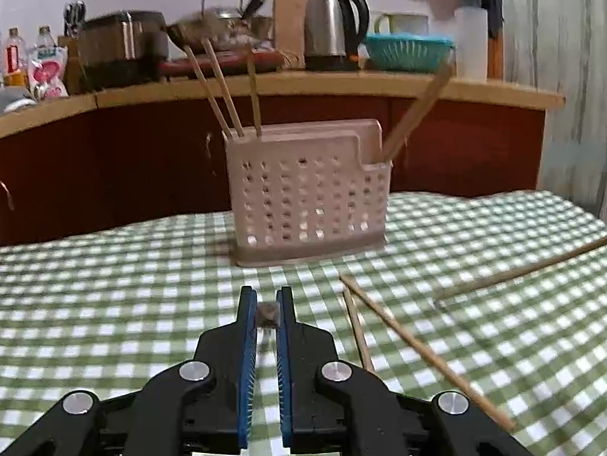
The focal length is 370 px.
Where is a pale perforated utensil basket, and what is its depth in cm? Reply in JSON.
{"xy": [308, 186], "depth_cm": 39.5}
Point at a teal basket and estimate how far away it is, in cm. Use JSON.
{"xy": [392, 52], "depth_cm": 96.0}
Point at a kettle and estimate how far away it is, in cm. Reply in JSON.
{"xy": [332, 33], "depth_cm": 89.5}
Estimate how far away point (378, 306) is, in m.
0.334
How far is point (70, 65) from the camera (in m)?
1.093
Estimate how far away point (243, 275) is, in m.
0.411
